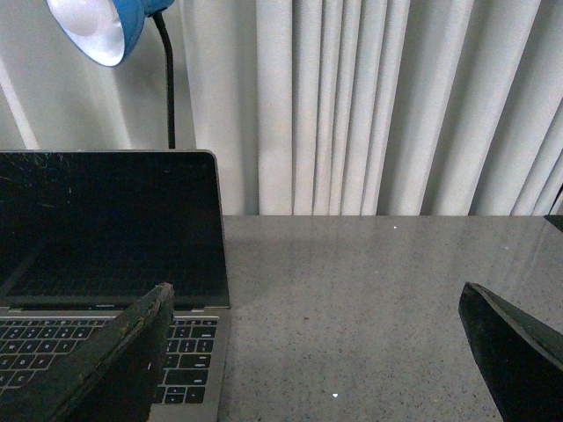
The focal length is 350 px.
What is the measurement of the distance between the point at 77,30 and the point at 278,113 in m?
0.269

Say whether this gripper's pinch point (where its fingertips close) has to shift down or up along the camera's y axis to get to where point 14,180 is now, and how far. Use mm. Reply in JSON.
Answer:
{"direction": "up", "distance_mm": 55}

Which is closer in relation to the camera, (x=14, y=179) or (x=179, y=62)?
(x=14, y=179)

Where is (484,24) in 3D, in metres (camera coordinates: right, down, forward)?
(0.288, -0.273, 0.495)

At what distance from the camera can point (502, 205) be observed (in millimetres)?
639

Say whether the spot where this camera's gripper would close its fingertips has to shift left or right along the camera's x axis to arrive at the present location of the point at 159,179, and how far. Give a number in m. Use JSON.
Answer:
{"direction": "left", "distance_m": 0.124}

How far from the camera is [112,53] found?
14.93 inches

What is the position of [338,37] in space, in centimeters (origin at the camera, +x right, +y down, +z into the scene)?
(7.5, -23.8, 46.6)

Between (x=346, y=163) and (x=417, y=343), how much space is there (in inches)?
12.06

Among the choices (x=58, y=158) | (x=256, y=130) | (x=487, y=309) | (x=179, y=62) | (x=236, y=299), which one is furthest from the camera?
(x=256, y=130)

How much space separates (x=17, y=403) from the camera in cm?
5.7

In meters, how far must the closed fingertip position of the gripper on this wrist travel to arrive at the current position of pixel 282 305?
0.357

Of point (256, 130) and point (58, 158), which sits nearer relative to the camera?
point (58, 158)

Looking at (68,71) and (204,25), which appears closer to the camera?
(204,25)

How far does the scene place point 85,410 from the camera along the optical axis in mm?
63

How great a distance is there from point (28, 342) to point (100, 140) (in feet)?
1.185

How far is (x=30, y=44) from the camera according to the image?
19.46 inches

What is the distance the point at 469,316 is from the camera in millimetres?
98

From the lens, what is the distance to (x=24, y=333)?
1.306 feet

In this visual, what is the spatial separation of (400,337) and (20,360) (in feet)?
1.362

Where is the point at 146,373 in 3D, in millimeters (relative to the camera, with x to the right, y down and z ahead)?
(-33, 38, 84)

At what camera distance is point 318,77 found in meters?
0.501

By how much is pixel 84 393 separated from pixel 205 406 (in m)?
0.301

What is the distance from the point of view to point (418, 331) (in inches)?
16.20

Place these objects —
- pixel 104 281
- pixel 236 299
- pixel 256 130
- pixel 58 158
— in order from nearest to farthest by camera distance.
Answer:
1. pixel 58 158
2. pixel 104 281
3. pixel 236 299
4. pixel 256 130

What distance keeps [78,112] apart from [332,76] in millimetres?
416

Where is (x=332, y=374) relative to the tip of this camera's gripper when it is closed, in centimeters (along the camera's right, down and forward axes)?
(4.4, 14.3, 26.0)
